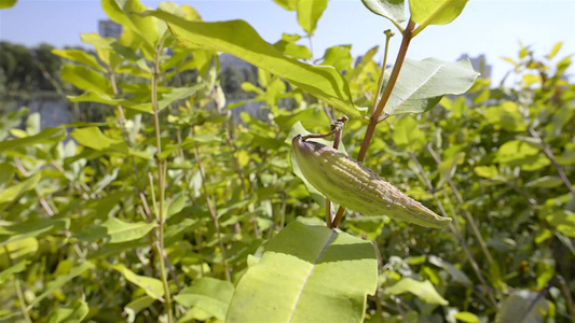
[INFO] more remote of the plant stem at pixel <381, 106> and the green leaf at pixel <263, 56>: plant stem
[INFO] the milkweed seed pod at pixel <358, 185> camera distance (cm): 26.7
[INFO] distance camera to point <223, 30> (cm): 25.0
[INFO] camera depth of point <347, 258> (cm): 27.9
